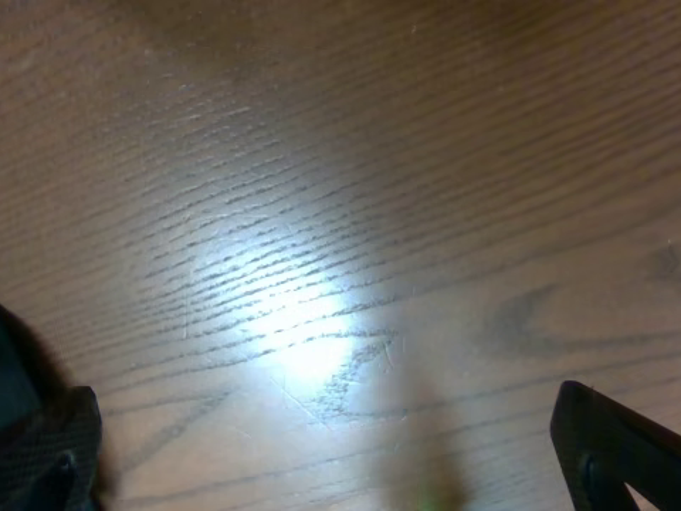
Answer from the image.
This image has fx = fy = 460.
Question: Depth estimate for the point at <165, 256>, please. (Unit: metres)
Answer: Around 0.192 m.

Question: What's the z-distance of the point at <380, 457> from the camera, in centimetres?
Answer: That's 25.0 cm.

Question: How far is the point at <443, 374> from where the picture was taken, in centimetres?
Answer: Looks like 22.9 cm.

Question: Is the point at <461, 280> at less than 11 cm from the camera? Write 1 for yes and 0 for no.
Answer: 0

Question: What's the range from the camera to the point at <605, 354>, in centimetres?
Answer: About 23.2 cm from the camera.

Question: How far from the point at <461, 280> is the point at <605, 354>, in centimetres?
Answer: It's about 8.9 cm.

